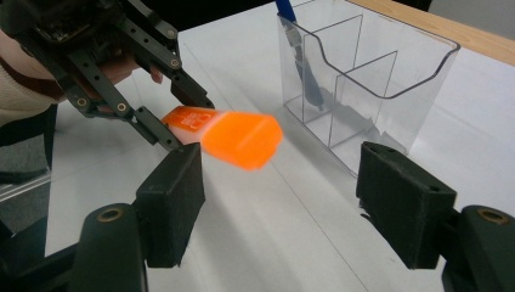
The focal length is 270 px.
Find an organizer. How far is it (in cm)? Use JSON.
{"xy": [366, 65], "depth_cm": 19.6}
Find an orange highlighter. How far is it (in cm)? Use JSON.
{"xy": [238, 136], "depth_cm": 12.3}
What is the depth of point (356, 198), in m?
0.21
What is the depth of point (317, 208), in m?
0.21
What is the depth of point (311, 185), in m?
0.22
